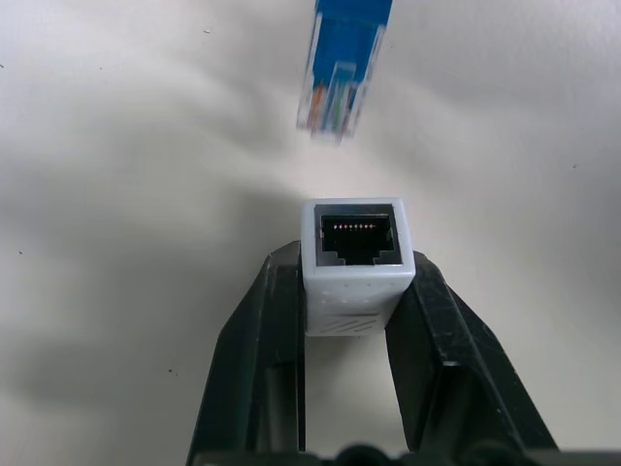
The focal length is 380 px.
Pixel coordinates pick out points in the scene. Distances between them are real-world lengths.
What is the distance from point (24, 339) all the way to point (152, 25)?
0.341ft

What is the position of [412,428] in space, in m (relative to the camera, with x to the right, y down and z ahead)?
(0.019, 0.037, 0.072)

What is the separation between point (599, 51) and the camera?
149 mm

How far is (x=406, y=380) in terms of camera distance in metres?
0.076

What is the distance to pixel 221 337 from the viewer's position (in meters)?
0.067

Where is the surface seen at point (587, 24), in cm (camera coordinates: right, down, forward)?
(11.2, -8.5, 15.2)

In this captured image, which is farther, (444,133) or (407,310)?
(444,133)

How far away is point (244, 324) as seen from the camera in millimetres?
68

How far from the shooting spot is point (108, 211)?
0.106m

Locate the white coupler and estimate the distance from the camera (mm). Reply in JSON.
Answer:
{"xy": [358, 265], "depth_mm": 75}

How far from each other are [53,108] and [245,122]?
58 mm

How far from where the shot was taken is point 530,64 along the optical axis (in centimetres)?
14.2

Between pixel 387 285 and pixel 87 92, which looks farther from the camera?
pixel 87 92

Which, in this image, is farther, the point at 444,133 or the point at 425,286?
the point at 444,133

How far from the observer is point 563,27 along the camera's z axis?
0.150m

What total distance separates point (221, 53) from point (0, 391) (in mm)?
113

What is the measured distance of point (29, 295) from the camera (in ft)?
0.315

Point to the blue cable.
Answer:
(342, 68)
